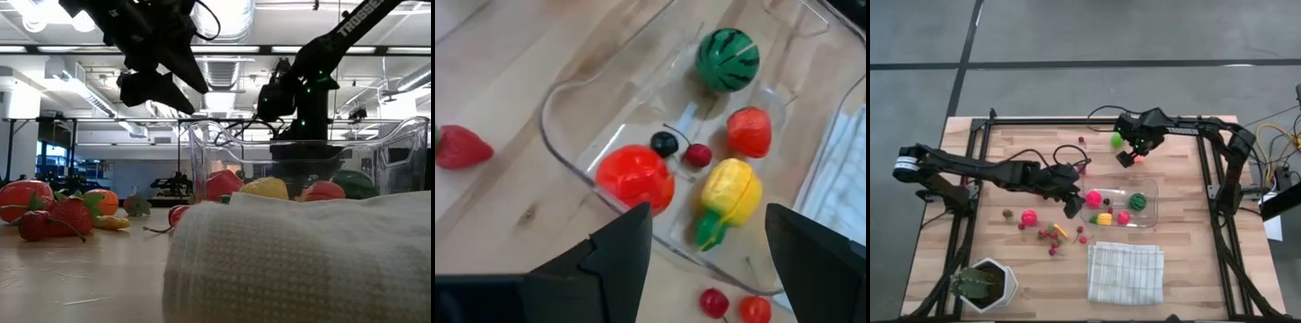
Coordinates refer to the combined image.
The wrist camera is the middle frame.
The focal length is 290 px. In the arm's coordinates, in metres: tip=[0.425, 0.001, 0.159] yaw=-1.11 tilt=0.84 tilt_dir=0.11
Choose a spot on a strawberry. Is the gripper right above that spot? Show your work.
Strawberry: pixel (452, 148)
Going straight down, the gripper lands at: (632, 257)
Offset right in the picture ≈ -0.134 m
Offset up in the picture ≈ 0.064 m
Picture right, in the arm's axes = (cos(yaw), sin(yaw)) = (cos(-1.11), sin(-1.11)) = (0.445, -0.896)
Picture up, in the arm's axes = (-sin(yaw), cos(yaw)) = (0.896, 0.445)
Move = offset right × picture right + offset up × picture up = -0.134 × (0.445, -0.896) + 0.064 × (0.896, 0.445) = (-0.002, 0.149) m
Target = tip + move = (0.425, 0.001) + (-0.002, 0.149) = (0.423, 0.150) m
Length of the move = √((-0.002)² + 0.149²) = 0.149 m
Lined up (within 0.02 m)? 0.149 ≥ 0.02, so no
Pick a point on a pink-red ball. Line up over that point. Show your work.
Pink-red ball: pixel (634, 175)
Going straight down, the gripper lands at: (632, 257)
Offset right in the picture ≈ -0.014 m
Offset up in the picture ≈ 0.046 m
Picture right, in the arm's axes = (cos(yaw), sin(yaw)) = (cos(-1.11), sin(-1.11)) = (0.445, -0.896)
Picture up, in the arm's axes = (-sin(yaw), cos(yaw)) = (0.896, 0.445)
Move = offset right × picture right + offset up × picture up = -0.014 × (0.445, -0.896) + 0.046 × (0.896, 0.445) = (0.035, 0.033) m
Target = tip + move = (0.425, 0.001) + (0.035, 0.033) = (0.460, 0.034) m
Length of the move = √(0.035² + 0.033²) = 0.048 m
Lined up before moving (within 0.02 m)? 0.048 ≥ 0.02, so no
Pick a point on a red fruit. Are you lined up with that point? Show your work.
Red fruit: pixel (749, 132)
Going straight down, the gripper lands at: (632, 257)
Offset right in the picture ≈ 0.090 m
Offset up in the picture ≈ 0.108 m
Picture right, in the arm's axes = (cos(yaw), sin(yaw)) = (cos(-1.11), sin(-1.11)) = (0.445, -0.896)
Picture up, in the arm's axes = (-sin(yaw), cos(yaw)) = (0.896, 0.445)
Move = offset right × picture right + offset up × picture up = 0.090 × (0.445, -0.896) + 0.108 × (0.896, 0.445) = (0.137, -0.033) m
Target = tip + move = (0.425, 0.001) + (0.137, -0.033) = (0.562, -0.032) m
Length of the move = √(0.137² + (-0.033)²) = 0.141 m
Lined up (within 0.02 m)? 0.141 ≥ 0.02, so no
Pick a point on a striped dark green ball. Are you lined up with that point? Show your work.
Striped dark green ball: pixel (728, 59)
Going straight down, the gripper lands at: (632, 257)
Offset right in the picture ≈ 0.067 m
Offset up in the picture ≈ 0.175 m
Picture right, in the arm's axes = (cos(yaw), sin(yaw)) = (cos(-1.11), sin(-1.11)) = (0.445, -0.896)
Picture up, in the arm's axes = (-sin(yaw), cos(yaw)) = (0.896, 0.445)
Move = offset right × picture right + offset up × picture up = 0.067 × (0.445, -0.896) + 0.175 × (0.896, 0.445) = (0.187, 0.018) m
Target = tip + move = (0.425, 0.001) + (0.187, 0.018) = (0.612, 0.019) m
Length of the move = √(0.187² + 0.018²) = 0.188 m
Lined up (within 0.02 m)? 0.188 ≥ 0.02, so no
